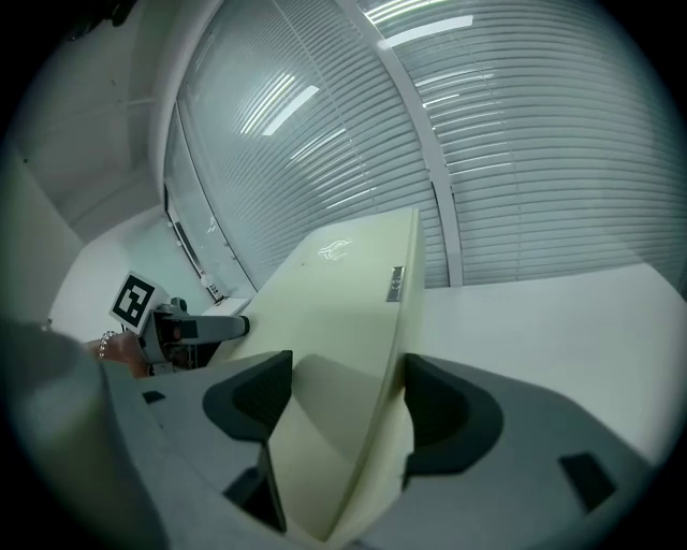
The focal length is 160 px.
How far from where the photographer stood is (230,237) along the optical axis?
2.751 ft

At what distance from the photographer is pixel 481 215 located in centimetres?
28.7

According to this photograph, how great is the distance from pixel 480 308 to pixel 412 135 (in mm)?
398

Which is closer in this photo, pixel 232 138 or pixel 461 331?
pixel 461 331

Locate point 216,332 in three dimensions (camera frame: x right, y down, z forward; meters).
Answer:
(-0.136, 0.063, 0.139)

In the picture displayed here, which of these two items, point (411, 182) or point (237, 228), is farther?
point (237, 228)

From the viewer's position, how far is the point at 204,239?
1.072m

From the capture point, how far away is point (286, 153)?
1.407ft

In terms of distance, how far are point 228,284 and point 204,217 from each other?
61.0cm

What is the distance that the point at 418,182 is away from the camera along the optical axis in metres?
0.326

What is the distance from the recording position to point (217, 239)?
92.4 centimetres

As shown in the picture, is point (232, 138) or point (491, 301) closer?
point (491, 301)

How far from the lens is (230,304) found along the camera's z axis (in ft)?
3.976

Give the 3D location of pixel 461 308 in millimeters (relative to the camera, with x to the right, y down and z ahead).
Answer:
(252, 78, 305)

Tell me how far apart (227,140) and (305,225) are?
557 millimetres

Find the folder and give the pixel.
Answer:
[338,302]

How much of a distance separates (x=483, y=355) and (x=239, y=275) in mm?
1249

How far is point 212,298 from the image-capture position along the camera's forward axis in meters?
1.420
